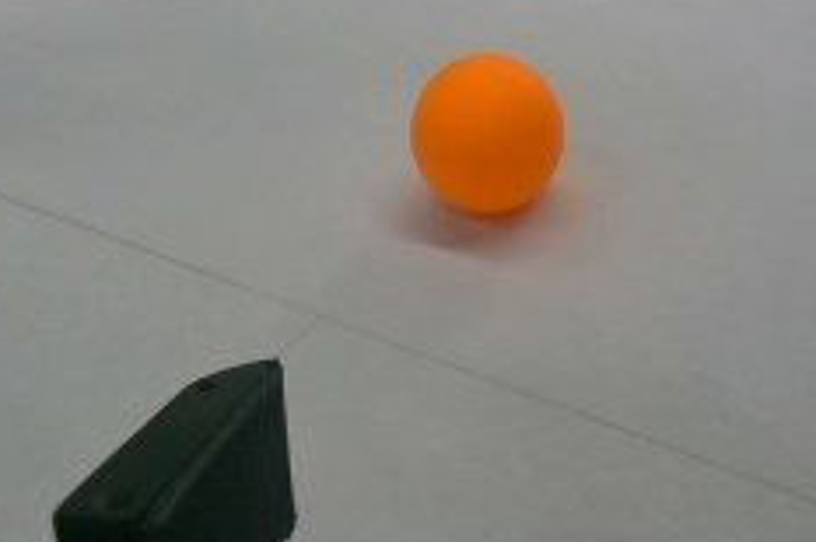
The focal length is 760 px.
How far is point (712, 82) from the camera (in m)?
0.254
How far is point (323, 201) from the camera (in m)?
0.220
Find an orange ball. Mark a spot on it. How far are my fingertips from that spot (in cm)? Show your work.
Where the fingertips would meet: at (556, 414), depth ≈ 11.2 cm
Orange ball: at (488, 117), depth ≈ 18.2 cm
Forward = object depth − fingertip depth = 18.2 − 11.2 = 7.0 cm
Right of the fingertips ≈ -1.1 cm
Down from the fingertips ≈ -6.7 cm
Straight-line distance = √(forward² + right² + down²) = √(7.0² + (-1.1)² + (-6.7)²) = 9.8 cm
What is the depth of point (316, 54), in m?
0.287
